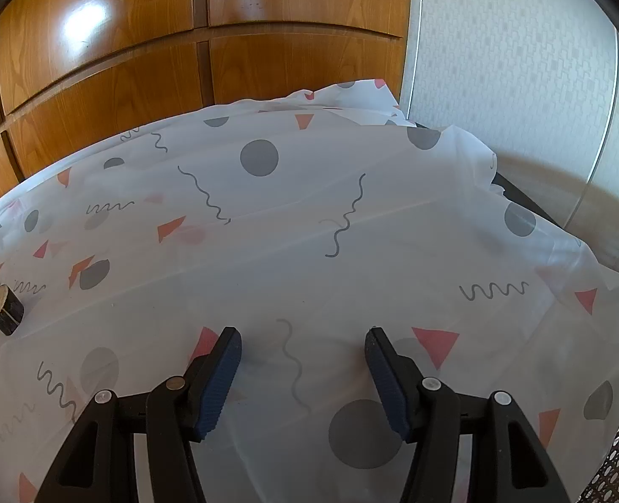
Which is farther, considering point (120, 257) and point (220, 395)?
point (120, 257)

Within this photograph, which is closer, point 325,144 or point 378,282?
point 378,282

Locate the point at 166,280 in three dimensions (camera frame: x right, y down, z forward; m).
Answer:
(-0.089, 0.017, 0.144)

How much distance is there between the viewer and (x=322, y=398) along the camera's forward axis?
10.0 cm

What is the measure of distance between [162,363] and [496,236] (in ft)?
0.83

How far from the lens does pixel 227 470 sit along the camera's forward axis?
0.07 m

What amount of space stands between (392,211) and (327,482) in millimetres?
179

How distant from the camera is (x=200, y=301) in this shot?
0.14 meters

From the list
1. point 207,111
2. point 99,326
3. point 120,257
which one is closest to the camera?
point 99,326

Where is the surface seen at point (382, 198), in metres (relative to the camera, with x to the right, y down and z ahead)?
(0.058, -0.043, 0.199)

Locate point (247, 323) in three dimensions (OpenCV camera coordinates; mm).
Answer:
(-31, 37, 127)

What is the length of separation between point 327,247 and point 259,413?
106 millimetres

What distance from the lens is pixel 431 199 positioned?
0.658ft

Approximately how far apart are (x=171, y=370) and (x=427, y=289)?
0.486ft

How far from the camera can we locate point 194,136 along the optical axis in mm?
249

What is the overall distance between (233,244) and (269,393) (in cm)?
9.9

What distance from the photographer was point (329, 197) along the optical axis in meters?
0.20

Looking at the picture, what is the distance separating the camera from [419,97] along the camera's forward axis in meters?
0.44

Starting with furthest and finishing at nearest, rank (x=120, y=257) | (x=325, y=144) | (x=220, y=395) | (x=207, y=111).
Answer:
(x=207, y=111) > (x=325, y=144) > (x=120, y=257) > (x=220, y=395)

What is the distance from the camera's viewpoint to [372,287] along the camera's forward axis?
0.14m

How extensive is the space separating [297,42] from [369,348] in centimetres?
44.9

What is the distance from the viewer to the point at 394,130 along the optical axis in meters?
0.19

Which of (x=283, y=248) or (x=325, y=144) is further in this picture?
(x=325, y=144)
